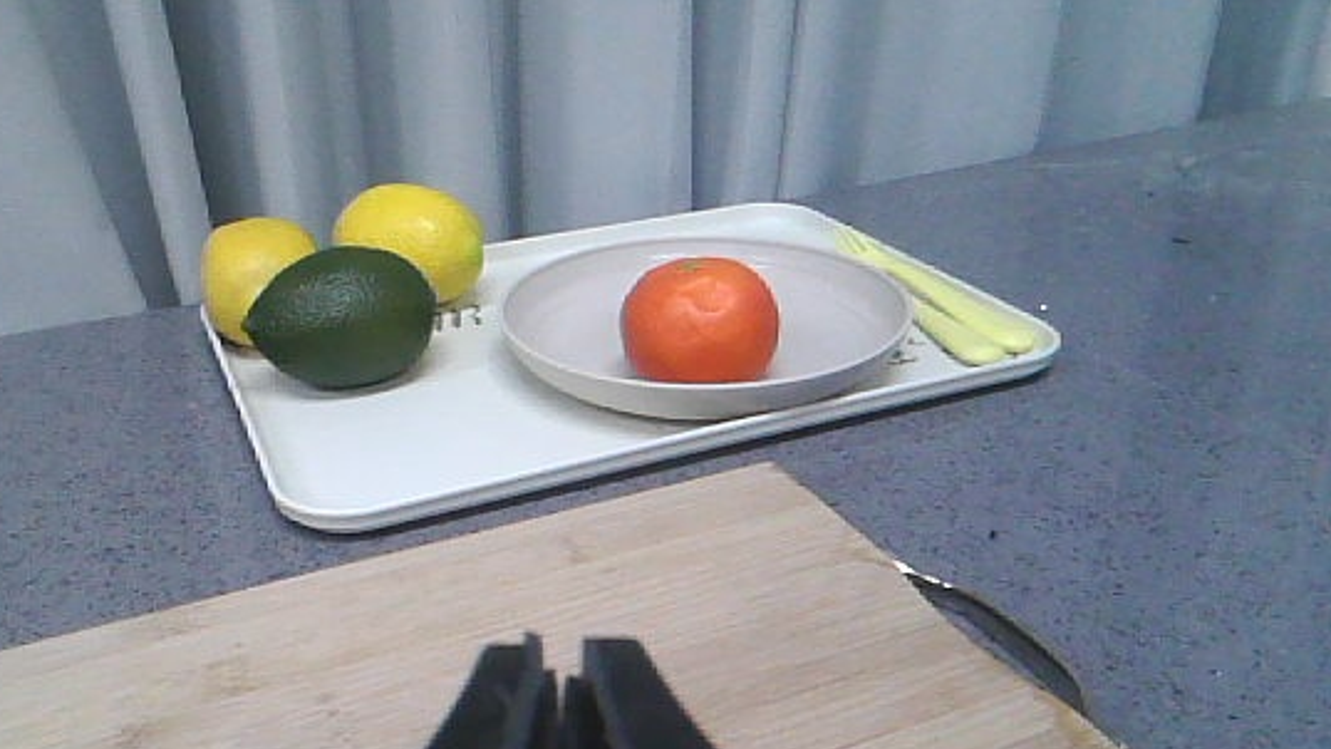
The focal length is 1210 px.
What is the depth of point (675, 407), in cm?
51.4
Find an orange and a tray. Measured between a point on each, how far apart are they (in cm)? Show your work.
Orange: at (697, 318), depth: about 51.5 cm
Tray: at (472, 430), depth: about 53.8 cm
Gap across the image: about 10.8 cm
Depth gap = 53.8 - 51.5 = 2.3 cm
Straight-line distance = sqrt(gap across the image^2 + depth gap^2) = sqrt(10.8^2 + 2.3^2) = 11.0 cm
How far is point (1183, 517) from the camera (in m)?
0.458
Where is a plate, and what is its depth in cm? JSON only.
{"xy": [841, 311], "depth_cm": 62.1}
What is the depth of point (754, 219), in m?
0.774
